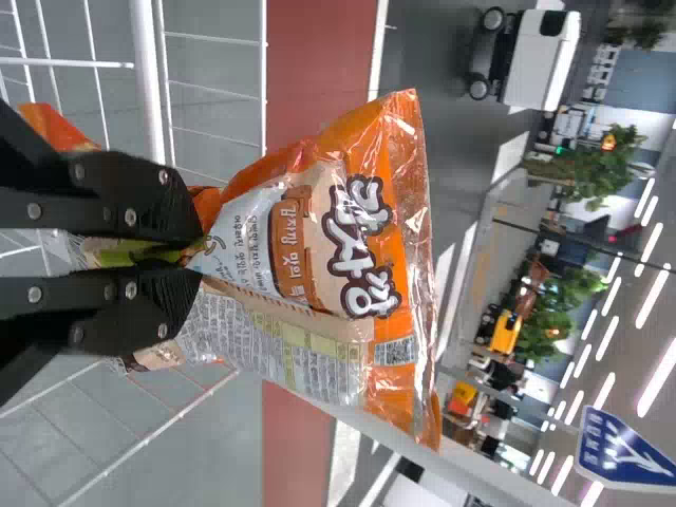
Say which is nearer to the lens: the orange bag seen at (329, 243) or the surface at (436, 121). The orange bag seen at (329, 243).
Between the surface at (231, 268) and the surface at (381, 59), which is at greater depth? The surface at (381, 59) is the farther one.
Along the viewing direction, how far away is the surface at (241, 293)? 0.6 ft from the camera.
What is the depth value of the surface at (512, 79)? Roughly 11.1 ft from the viewpoint.
Along the viewing direction, how far away is the surface at (597, 186)? I'd say 22.0 ft.
How much is the distance from the surface at (512, 79) to the surface at (231, 268)? It comes to 12.4 ft.
how far is it the orange bag seen at (329, 243) to the surface at (381, 59) Approximately 7.9 ft.
what is distance between the surface at (241, 293) and the surface at (436, 121) That's roughly 11.1 ft.
